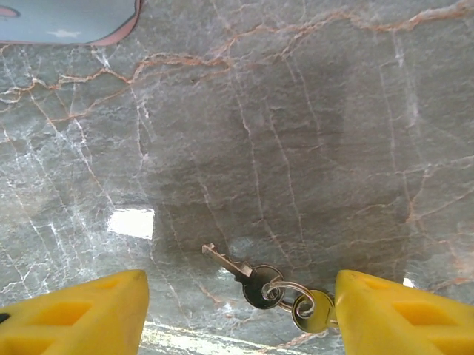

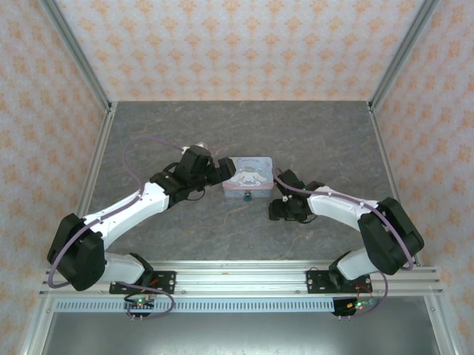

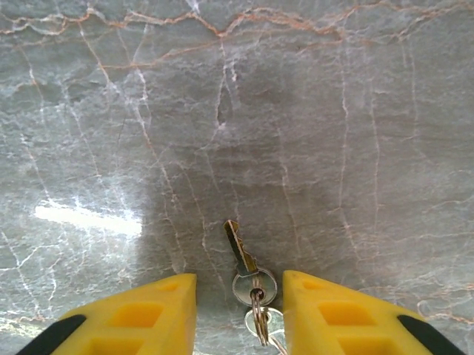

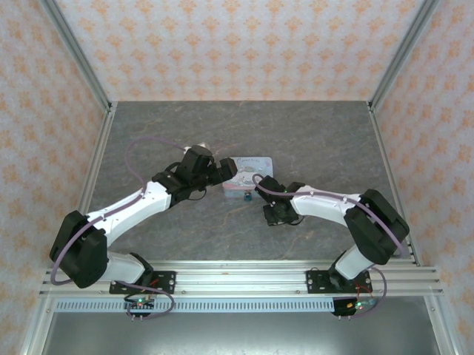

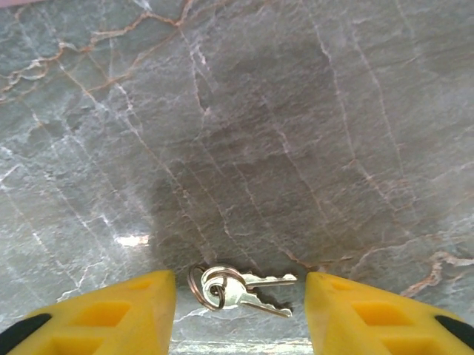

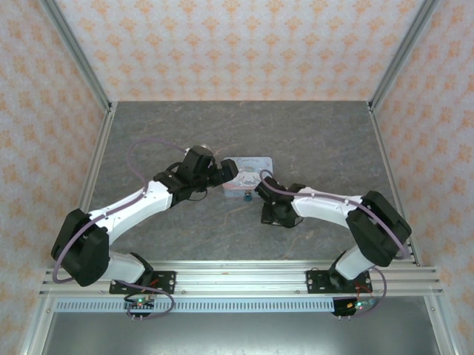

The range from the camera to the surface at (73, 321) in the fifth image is 6.3 centimeters.
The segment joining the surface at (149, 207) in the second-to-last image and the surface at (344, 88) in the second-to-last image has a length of 6.6 centimeters.
